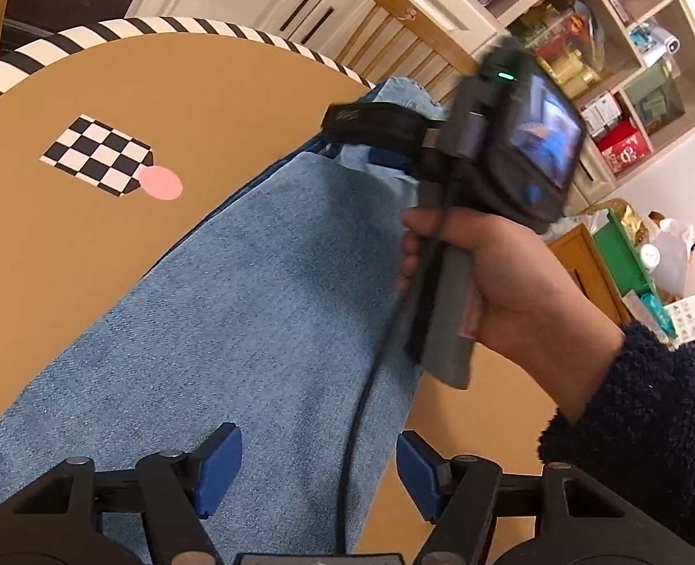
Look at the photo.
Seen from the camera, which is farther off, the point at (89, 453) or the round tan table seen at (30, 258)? round tan table seen at (30, 258)
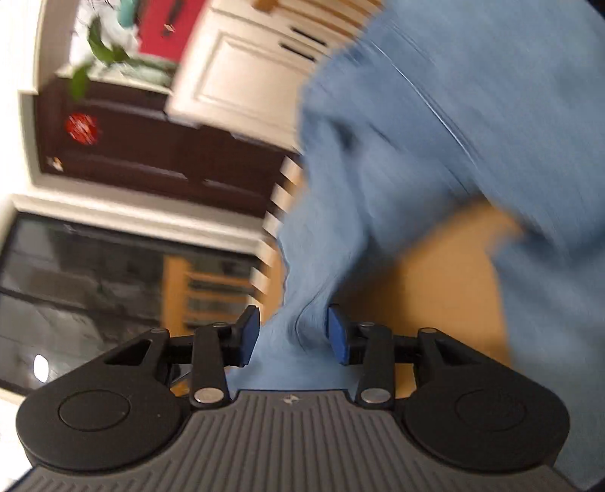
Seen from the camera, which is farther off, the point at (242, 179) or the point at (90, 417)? point at (242, 179)
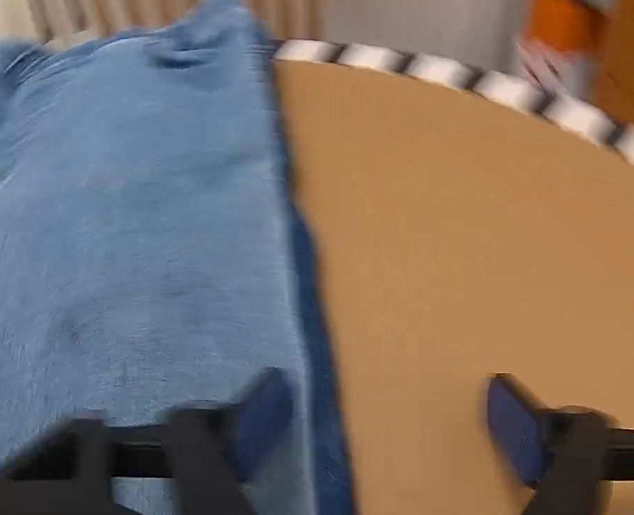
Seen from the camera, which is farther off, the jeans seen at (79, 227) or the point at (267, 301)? jeans seen at (79, 227)
